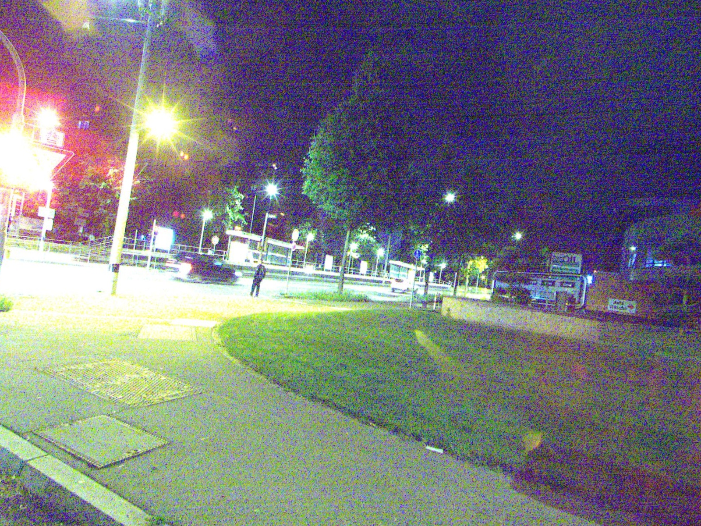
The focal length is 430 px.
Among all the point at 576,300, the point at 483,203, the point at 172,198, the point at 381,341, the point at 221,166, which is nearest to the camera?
the point at 381,341

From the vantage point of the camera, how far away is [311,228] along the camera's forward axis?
73522 mm

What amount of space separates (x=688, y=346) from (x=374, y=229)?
20.2m

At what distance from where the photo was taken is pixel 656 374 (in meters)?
5.89

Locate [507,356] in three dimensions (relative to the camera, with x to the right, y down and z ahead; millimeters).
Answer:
(2208, 1263, 6161)

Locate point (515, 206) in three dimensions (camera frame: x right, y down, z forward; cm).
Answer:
(2314, -770, 6226)

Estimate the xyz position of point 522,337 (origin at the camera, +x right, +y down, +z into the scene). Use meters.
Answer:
(2.69, 1.13, 6.87)

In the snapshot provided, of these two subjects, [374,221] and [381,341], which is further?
[374,221]

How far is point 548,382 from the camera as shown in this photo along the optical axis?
5358 millimetres

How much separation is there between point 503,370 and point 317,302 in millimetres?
14910

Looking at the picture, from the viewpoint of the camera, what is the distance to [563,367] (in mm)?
5831

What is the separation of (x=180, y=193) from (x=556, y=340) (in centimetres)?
6323

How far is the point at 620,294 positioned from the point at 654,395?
199 ft

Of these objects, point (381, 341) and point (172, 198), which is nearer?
point (381, 341)

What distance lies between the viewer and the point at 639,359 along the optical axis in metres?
6.40

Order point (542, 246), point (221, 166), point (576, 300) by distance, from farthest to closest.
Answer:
point (542, 246), point (221, 166), point (576, 300)

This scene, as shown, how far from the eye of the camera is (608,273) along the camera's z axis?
5792cm

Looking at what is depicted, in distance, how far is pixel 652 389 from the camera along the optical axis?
5.36 meters

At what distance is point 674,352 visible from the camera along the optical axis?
751 cm

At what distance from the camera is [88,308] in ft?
31.3

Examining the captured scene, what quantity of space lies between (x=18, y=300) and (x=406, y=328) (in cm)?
909

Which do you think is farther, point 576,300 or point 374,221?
point 576,300

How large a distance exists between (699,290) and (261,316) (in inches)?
438
